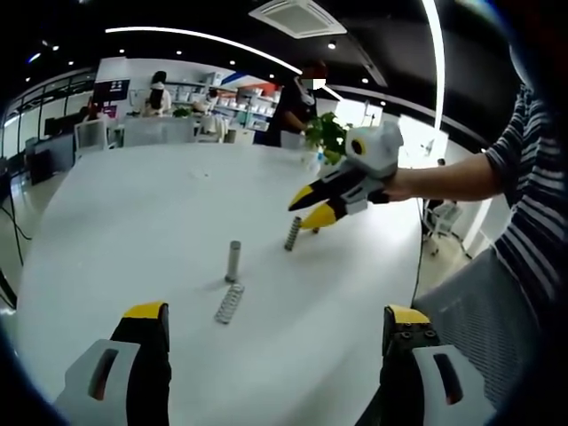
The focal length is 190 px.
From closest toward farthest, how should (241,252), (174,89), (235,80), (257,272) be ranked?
(257,272) < (241,252) < (174,89) < (235,80)

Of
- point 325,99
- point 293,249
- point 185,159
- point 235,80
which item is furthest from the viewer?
point 325,99

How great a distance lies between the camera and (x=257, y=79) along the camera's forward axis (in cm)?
423.1

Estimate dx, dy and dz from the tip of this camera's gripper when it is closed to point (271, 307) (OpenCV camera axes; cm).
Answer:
(-1.6, 4.1, 8.3)

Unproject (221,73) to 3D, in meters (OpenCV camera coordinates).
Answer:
(-1.624, -3.939, 3.708)

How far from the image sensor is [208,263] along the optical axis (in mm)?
232

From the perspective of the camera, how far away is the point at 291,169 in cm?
84.5

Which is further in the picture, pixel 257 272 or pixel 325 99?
pixel 325 99

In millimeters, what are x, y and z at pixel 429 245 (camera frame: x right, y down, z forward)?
(2813, 482, 2734)

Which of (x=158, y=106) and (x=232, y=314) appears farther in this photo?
(x=158, y=106)

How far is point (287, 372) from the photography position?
13.2 cm

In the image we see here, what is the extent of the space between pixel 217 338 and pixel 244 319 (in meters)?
0.038

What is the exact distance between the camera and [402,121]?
3860 mm

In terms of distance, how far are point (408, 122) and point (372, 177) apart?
5.494m

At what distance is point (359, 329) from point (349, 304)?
0.135 ft

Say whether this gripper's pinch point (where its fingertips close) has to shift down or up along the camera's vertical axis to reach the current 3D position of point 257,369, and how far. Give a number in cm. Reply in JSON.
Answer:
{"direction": "down", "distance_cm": 7.7}

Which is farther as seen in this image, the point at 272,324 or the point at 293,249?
the point at 293,249

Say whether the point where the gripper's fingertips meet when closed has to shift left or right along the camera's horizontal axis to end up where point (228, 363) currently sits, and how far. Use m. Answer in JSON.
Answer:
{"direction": "left", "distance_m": 0.051}

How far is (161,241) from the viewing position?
23.7cm

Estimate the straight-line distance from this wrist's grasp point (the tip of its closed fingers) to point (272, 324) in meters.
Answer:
0.083

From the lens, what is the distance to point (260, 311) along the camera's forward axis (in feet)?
0.620

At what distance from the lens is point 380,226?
1.626 ft

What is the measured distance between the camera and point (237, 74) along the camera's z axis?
3.925 meters

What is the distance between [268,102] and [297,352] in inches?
217.12

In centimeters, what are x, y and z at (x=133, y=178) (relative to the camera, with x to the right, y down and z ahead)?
(-41.0, -11.4, 39.1)

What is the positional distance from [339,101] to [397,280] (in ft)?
20.024

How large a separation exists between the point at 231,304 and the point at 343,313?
0.450 feet
